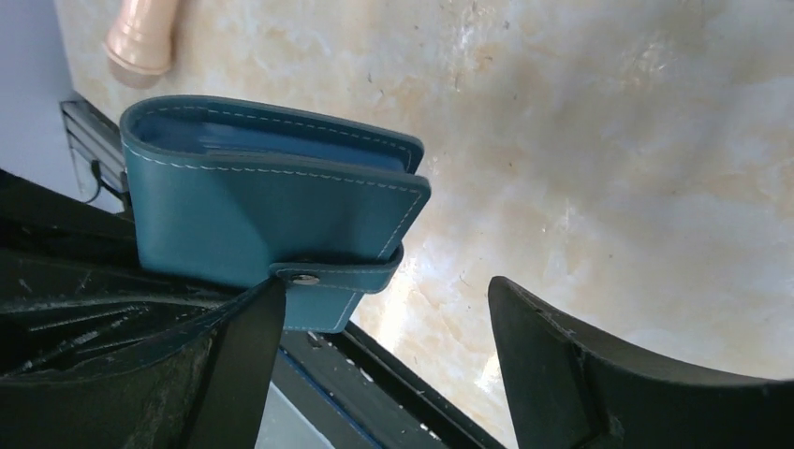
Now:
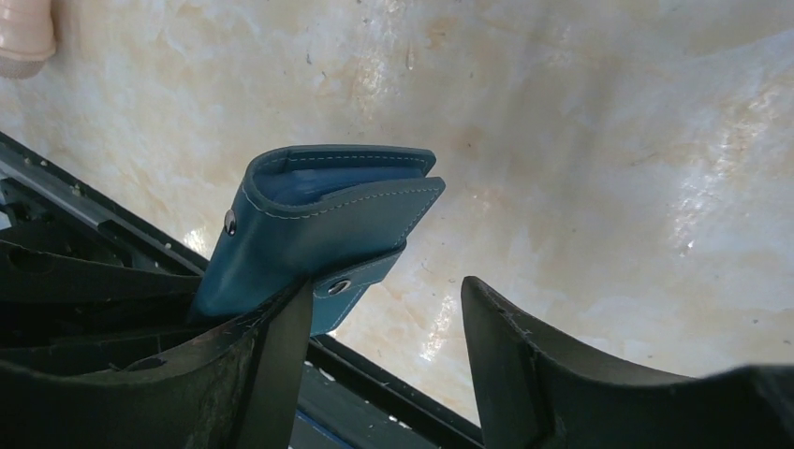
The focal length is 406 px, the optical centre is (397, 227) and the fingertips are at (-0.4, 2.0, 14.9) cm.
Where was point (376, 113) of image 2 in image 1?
[425, 130]
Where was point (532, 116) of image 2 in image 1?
[572, 139]
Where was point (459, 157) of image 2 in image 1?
[499, 175]
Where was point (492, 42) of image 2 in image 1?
[537, 67]
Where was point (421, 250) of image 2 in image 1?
[459, 262]
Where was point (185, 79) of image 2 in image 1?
[267, 93]
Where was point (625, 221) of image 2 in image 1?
[665, 251]
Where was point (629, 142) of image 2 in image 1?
[671, 170]
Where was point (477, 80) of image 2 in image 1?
[521, 102]
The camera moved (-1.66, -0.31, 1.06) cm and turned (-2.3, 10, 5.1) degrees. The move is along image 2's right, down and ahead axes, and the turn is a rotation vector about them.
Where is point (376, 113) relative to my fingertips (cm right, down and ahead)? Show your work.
Same point in image 1: (425, 130)
Lens distortion: small
With the camera's turn undone = (425, 130) rotated by (2.3, -10, -5.1) degrees = (344, 113)
Disparity in x = 344 - 376 = -32 px
Pixels from centre = 344 - 397 = -53 px
Depth = (focal length × move right - pixels from centre × move ahead) / disparity = (406 × (-1.66) - (-53) × 1.06) / (-32) = (-673.96 - (-56.18)) / (-32) = -617.78 / (-32) = 19.3 cm
Right of the camera = (x - centre x) × depth / focal length = (376 - 397) × 19.3 / 406 = -1.0 cm
Down from the camera = (y - centre y) × depth / focal length = (113 - 227) × 19.3 / 406 = -5.4 cm
From the fingertips = (right, down, depth) - fingertips = (-1.0, -5.4, 19.3) - (-0.4, 2.0, 14.9) = (-0.6, -7.4, 4.4) cm
Between the fingers? no
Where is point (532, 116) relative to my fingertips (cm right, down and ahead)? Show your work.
Same point in image 1: (572, 139)
Lens distortion: small
With the camera's turn undone = (572, 139) rotated by (2.3, -10, -5.1) degrees = (486, 116)
Disparity in x = 486 - 532 = -46 px
Pixels from centre = 486 - 397 = 89 px
Depth = (focal length × move right - pixels from centre × move ahead) / disparity = (406 × (-1.66) - 89 × 1.06) / (-46) = (-673.96 - 94.34) / (-46) = -768.3 / (-46) = 16.7 cm
Right of the camera = (x - centre x) × depth / focal length = (532 - 397) × 16.7 / 406 = 5.6 cm
Down from the camera = (y - centre y) × depth / focal length = (116 - 227) × 16.7 / 406 = -4.6 cm
From the fingertips = (right, down, depth) - fingertips = (5.6, -4.6, 16.7) - (-0.4, 2.0, 14.9) = (6.0, -6.6, 1.8) cm
Between the fingers? no
